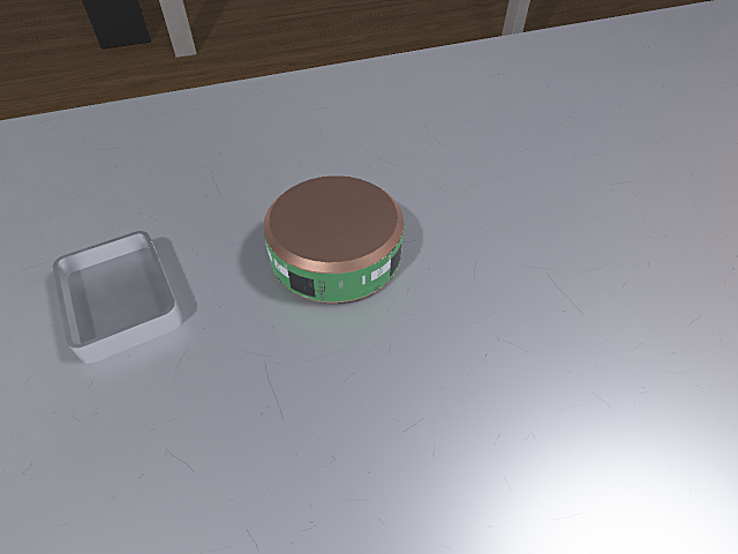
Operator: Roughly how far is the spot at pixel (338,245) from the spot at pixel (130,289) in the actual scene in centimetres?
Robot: 13.1
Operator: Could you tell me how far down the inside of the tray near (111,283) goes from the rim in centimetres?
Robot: 1.3
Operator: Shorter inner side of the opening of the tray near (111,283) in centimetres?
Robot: 5.1
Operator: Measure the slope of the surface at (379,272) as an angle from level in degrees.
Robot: 90
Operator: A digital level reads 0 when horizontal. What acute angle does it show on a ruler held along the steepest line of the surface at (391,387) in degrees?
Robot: 0
